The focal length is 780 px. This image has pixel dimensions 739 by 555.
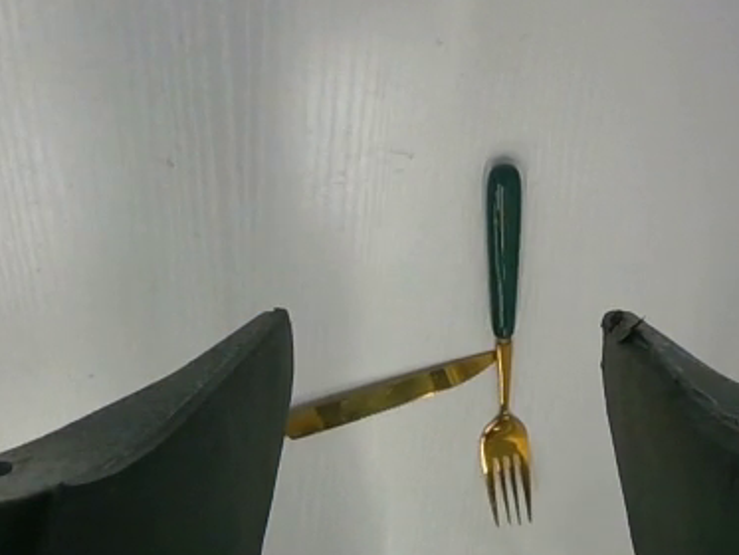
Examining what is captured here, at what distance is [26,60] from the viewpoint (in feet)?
0.91

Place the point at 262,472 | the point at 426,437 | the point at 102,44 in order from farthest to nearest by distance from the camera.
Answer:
the point at 426,437
the point at 102,44
the point at 262,472

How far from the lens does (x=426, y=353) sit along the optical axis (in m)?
0.36

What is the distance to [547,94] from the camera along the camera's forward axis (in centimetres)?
30.0

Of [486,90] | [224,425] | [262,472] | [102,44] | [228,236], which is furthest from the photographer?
[228,236]

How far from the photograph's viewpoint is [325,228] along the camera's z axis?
320 millimetres

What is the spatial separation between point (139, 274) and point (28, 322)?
0.05 m

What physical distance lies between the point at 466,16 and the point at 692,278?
168 millimetres

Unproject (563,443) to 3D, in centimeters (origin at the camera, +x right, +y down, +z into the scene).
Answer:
(10.0, 8.5, 39.4)

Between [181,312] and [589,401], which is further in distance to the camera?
[589,401]

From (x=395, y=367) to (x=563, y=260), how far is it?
91mm

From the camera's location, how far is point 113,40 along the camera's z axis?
276 mm

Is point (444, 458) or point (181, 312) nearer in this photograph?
point (181, 312)

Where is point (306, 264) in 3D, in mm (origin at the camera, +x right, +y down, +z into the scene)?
(-26, -6, 327)

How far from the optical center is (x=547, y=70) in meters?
0.30

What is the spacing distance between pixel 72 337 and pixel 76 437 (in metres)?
0.26

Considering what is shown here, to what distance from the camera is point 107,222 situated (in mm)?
309

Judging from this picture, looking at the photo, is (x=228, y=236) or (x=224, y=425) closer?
(x=224, y=425)

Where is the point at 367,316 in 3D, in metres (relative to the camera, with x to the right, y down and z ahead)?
(0.000, 0.017, 0.343)

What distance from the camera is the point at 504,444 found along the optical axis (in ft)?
1.27

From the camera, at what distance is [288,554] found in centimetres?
40.9

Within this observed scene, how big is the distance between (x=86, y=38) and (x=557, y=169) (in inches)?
7.30

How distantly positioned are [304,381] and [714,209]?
0.20 meters
